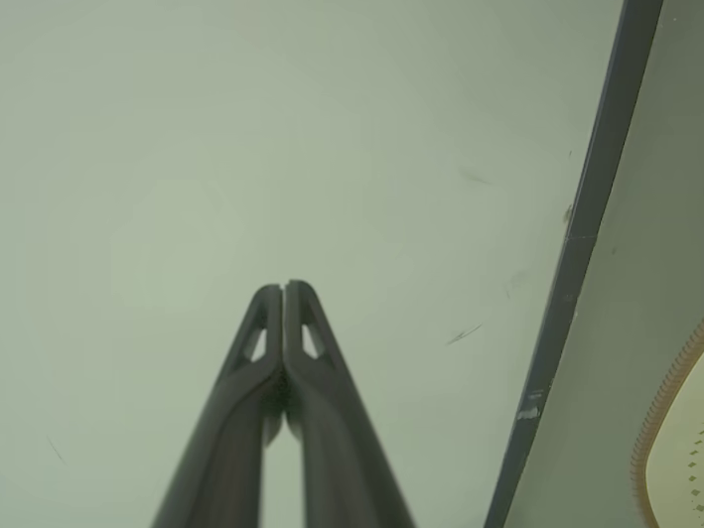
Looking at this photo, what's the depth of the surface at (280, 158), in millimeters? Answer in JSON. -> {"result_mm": 558}
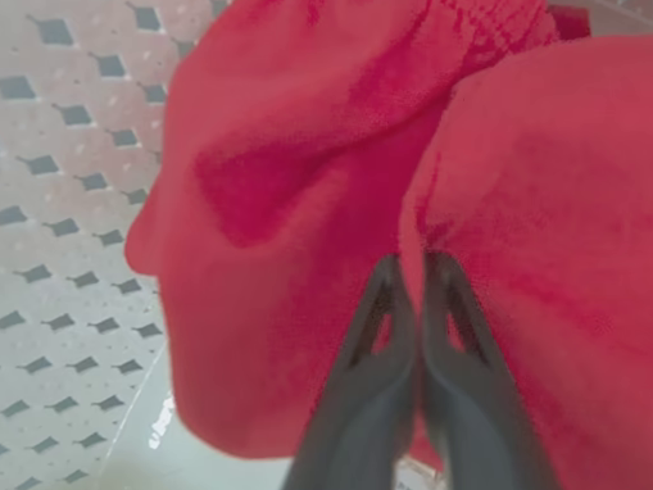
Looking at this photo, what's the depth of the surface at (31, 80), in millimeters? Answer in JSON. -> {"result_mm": 139}
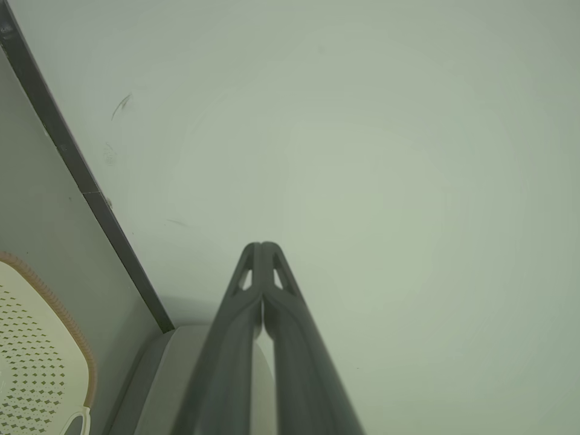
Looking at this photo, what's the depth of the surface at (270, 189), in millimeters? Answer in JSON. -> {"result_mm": 596}
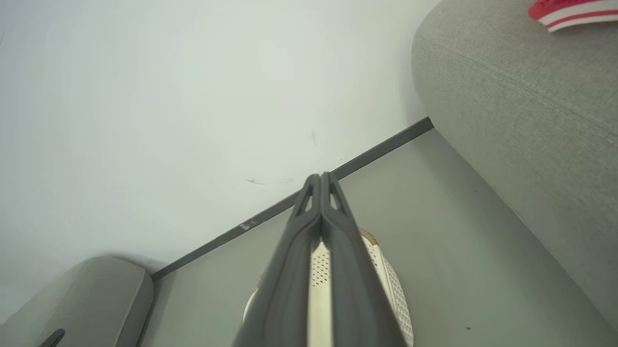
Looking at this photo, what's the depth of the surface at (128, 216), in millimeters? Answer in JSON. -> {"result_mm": 877}
